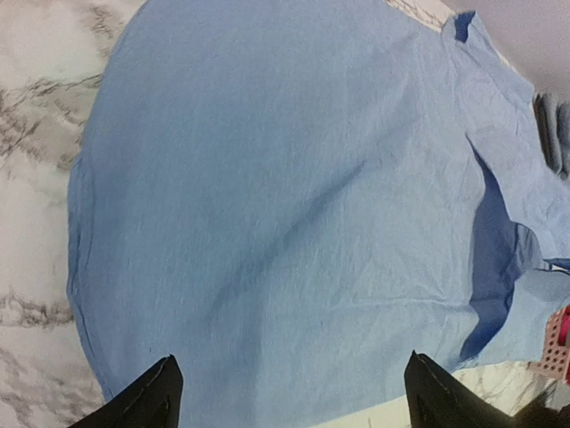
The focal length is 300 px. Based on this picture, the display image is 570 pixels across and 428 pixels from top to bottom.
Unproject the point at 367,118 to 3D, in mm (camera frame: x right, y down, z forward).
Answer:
(70, -93, 257)

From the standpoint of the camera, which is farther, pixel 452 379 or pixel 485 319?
pixel 485 319

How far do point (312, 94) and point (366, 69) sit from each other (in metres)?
0.077

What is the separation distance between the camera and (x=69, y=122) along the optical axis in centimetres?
15.8

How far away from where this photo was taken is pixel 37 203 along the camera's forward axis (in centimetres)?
14.8

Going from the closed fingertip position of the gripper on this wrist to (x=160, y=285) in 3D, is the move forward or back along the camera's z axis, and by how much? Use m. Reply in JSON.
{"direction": "forward", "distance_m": 0.087}

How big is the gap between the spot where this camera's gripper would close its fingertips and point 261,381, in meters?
0.129

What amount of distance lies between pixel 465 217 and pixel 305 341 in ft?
0.769

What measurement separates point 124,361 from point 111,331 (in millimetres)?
23

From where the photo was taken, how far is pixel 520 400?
15.51 inches

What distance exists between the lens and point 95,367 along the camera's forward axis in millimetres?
154

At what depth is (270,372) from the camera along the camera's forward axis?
20.5cm

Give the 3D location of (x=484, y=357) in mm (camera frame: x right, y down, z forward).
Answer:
(236, 167, 288)

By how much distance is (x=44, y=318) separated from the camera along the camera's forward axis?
0.144 m

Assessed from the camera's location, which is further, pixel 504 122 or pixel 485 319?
pixel 504 122

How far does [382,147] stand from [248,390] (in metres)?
0.233

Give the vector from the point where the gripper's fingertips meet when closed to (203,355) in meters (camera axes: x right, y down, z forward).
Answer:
(-0.061, 0.040, 0.094)

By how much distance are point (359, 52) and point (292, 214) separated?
18.1 cm

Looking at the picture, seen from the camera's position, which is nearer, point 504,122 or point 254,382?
point 254,382

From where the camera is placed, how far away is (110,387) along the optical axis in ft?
0.514

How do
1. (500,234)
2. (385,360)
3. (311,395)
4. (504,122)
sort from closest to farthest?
1. (311,395)
2. (385,360)
3. (500,234)
4. (504,122)

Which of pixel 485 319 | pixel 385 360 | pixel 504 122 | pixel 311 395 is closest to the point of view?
pixel 311 395

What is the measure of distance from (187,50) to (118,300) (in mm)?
185

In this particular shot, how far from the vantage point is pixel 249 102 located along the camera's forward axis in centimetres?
21.3

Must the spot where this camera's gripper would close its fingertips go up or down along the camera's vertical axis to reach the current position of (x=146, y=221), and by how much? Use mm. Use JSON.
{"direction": "up", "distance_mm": 52}

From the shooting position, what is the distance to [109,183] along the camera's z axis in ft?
0.556

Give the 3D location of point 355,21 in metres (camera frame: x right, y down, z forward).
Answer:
(0.069, -0.208, 0.265)
